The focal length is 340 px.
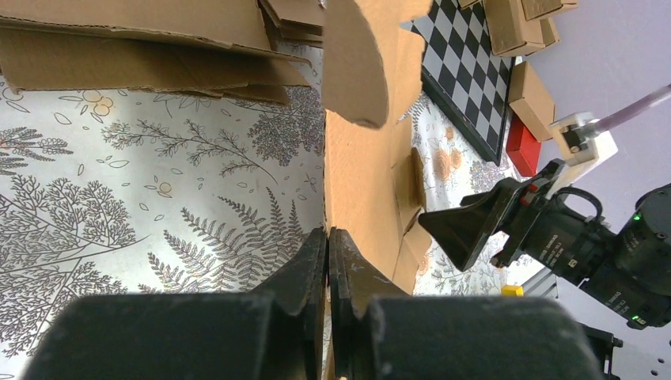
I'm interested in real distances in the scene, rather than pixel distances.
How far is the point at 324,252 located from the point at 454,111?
1.372 feet

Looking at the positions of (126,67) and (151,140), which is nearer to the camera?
(126,67)

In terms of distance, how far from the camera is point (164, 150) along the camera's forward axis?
0.240 metres

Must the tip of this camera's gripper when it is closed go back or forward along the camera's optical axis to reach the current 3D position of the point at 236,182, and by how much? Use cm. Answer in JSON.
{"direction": "forward", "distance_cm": 12.5}

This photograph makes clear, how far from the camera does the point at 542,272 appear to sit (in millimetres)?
696

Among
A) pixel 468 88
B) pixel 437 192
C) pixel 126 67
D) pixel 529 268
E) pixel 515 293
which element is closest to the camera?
pixel 126 67

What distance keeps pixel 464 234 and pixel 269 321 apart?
33.1cm

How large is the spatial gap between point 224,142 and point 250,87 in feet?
0.164

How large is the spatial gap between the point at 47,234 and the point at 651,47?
2.808ft

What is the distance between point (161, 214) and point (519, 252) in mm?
310

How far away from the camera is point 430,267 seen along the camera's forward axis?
441 millimetres

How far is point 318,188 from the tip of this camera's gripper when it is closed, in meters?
0.183

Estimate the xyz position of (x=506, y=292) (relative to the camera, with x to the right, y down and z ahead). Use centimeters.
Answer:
(28.4, 16.6, 56.6)

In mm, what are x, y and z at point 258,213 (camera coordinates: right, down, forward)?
(-66, 17, 285)

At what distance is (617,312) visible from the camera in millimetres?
274

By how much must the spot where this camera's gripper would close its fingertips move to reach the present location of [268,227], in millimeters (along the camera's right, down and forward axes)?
(-56, 10, 141)

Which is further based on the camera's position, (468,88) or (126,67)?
(468,88)

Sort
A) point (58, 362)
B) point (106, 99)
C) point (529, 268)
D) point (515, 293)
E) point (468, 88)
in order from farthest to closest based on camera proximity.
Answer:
point (529, 268) → point (515, 293) → point (468, 88) → point (106, 99) → point (58, 362)

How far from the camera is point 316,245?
115 mm

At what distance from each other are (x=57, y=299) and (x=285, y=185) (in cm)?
17.4

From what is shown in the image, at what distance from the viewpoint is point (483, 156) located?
1.791ft

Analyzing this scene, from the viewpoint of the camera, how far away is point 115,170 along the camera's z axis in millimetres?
220

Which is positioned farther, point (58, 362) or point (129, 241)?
point (129, 241)

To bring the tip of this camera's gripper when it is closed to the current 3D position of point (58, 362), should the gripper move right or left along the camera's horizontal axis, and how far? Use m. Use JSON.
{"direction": "left", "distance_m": 0.022}

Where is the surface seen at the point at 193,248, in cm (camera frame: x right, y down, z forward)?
(-10.5, 4.1, 24.9)

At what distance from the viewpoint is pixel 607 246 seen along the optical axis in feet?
0.902

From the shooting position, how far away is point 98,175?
21.4 centimetres
